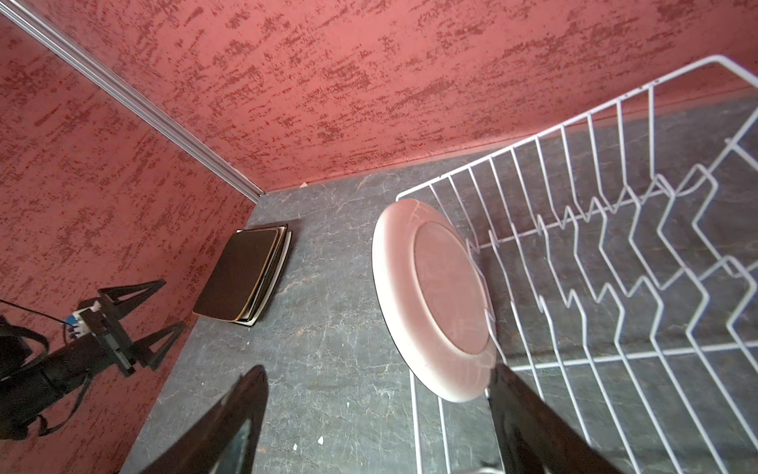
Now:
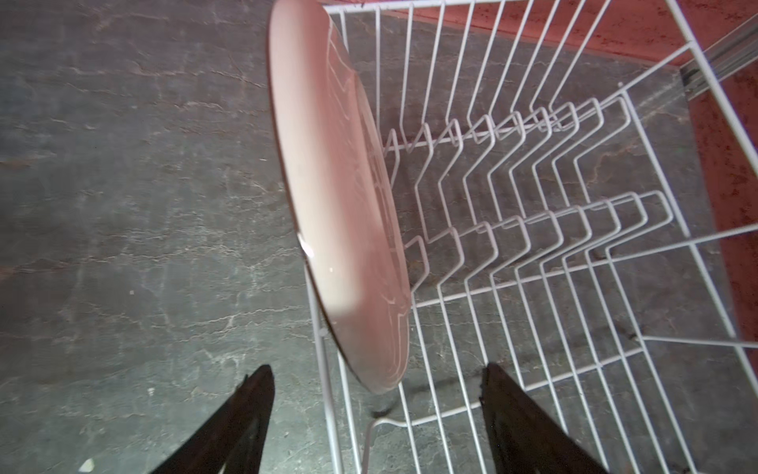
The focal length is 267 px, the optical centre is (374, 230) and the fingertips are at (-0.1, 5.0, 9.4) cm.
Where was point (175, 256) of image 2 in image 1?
[361, 325]
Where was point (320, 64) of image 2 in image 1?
[397, 242]
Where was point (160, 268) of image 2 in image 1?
[355, 332]
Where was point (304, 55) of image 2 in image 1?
[388, 238]
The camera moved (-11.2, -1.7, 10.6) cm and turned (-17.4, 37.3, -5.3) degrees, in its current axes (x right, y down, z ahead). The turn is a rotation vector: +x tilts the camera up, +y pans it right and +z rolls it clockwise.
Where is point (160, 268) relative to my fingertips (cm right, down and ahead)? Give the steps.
In image 1: (355, 332)
Lens distortion: small
With the camera's turn undone = (355, 332) rotated by (17.4, -37.3, 5.3) degrees = (139, 249)
Disparity in x = 139 - 160 = -21 px
Pixels from centre = 139 - 374 = -235 px
Depth = (focal length * move right - pixels from centre * move ahead) / disparity = (267 * (-11.2) - (-235) * 10.6) / (-21) = (-2990.4 - (-2491)) / (-21) = -499.4 / (-21) = 23.8 cm
Right of the camera ≈ -19.1 cm
Down from the camera ≈ 3.2 cm
From the fingertips = (right, down, depth) - fingertips = (-19.1, 3.2, 23.8) - (-0.1, 5.0, 9.4) = (-19.0, -1.8, 14.4) cm
Would the fingertips close on that exact spot? no
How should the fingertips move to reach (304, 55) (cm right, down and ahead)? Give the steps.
In image 1: (388, 238)
Lens distortion: small
With the camera's turn undone = (388, 238) rotated by (17.4, -37.3, 5.3) degrees = (190, 136)
Disparity in x = 190 - 304 = -114 px
Pixels from centre = 190 - 374 = -184 px
Depth = (focal length * move right - pixels from centre * move ahead) / disparity = (267 * (-11.2) - (-184) * 10.6) / (-114) = (-2990.4 - (-1950.4)) / (-114) = -1040 / (-114) = 9.1 cm
Right of the camera ≈ -2.4 cm
Down from the camera ≈ -5.6 cm
From the fingertips = (right, down, depth) - fingertips = (-2.4, -5.6, 9.1) - (-0.1, 5.0, 9.4) = (-2.3, -10.6, -0.3) cm
Would the fingertips close on that exact spot? no
